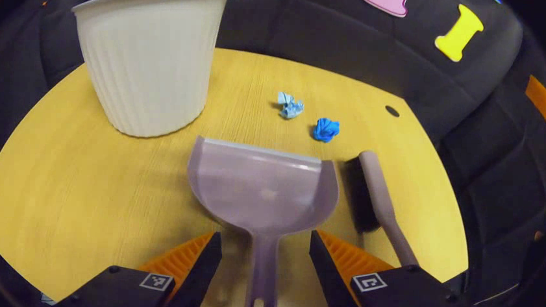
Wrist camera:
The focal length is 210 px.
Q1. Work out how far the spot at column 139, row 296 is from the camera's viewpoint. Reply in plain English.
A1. 5.1 centimeters or so.

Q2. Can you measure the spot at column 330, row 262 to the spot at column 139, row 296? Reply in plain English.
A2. 10.5 centimeters

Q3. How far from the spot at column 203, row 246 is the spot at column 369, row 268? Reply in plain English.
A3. It comes to 10.6 centimeters.

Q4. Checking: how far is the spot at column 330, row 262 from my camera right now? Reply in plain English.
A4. 10.6 centimeters or so.

